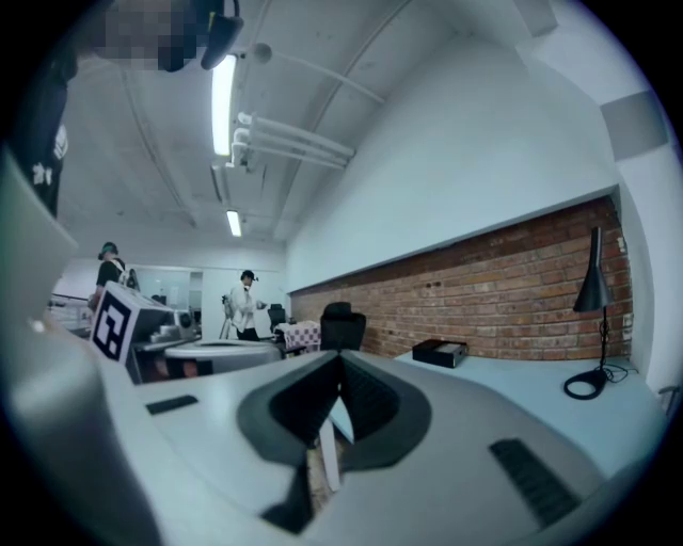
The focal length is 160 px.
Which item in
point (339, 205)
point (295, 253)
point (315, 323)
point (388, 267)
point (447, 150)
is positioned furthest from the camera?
point (295, 253)

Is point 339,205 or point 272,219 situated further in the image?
point 272,219

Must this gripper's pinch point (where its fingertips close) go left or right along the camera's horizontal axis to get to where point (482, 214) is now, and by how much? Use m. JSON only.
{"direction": "right", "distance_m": 0.657}

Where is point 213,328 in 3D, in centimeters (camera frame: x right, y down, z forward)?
(-338.1, 148.9, 332.2)

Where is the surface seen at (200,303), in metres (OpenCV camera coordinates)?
(-3.835, 0.847, 3.342)

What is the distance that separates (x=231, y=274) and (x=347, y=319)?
3910 millimetres

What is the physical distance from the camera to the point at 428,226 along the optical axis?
2.812 ft

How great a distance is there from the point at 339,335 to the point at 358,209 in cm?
120.1

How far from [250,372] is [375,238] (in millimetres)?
1277

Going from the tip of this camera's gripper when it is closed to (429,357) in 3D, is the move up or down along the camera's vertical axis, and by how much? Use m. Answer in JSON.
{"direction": "down", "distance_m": 0.401}

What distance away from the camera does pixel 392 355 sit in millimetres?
1187

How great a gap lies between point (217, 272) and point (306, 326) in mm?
3320

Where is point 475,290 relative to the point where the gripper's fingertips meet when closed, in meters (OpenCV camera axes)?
(0.712, 0.050, 0.613)

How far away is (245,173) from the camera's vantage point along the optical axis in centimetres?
165.7

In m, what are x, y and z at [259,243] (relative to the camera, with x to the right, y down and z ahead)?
(-2.454, -0.807, 4.267)

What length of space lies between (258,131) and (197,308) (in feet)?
14.431

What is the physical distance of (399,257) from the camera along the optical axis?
1088mm

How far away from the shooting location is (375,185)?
1.281 meters

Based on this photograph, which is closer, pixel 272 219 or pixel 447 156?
pixel 447 156

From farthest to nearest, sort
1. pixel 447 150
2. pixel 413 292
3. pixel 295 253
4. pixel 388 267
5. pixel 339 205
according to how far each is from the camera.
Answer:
pixel 295 253
pixel 339 205
pixel 388 267
pixel 413 292
pixel 447 150

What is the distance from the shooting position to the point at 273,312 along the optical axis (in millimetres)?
3702

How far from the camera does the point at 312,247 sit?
257.2 centimetres

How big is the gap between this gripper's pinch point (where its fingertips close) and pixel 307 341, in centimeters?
221.0

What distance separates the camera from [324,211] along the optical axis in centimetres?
220.9

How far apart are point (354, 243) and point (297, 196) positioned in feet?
6.438

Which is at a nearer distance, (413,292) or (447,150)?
(447,150)

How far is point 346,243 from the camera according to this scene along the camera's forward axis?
65.10 inches
